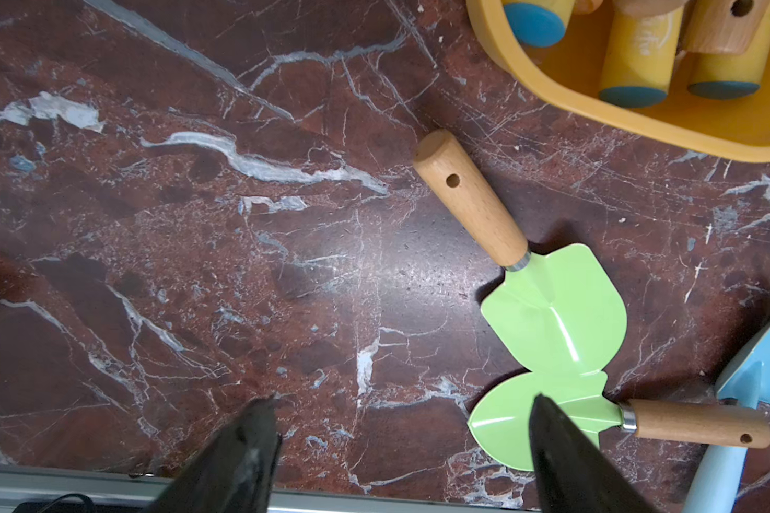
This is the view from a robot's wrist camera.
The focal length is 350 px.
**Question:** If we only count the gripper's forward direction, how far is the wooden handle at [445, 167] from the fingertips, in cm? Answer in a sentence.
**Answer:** To be level with the wooden handle at [445, 167], the gripper must still advance 8.4 cm.

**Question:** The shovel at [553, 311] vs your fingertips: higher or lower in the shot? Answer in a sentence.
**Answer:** In the shot, the shovel at [553, 311] appears higher than the fingertips.

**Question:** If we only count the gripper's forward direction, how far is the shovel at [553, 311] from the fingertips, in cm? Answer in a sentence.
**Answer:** To be level with the shovel at [553, 311], the gripper must still advance 10.5 cm.

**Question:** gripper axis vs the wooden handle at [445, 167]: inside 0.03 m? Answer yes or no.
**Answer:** no

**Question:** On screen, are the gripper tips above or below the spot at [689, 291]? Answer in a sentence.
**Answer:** In the shot, the gripper tips are below the spot at [689, 291].

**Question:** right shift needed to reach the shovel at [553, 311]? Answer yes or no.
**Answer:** yes

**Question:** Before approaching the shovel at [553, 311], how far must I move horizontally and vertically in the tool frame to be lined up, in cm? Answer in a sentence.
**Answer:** To center the shovel at [553, 311] on the tool axis, the gripper moves 9.4 cm to the right and 5.7 cm down.

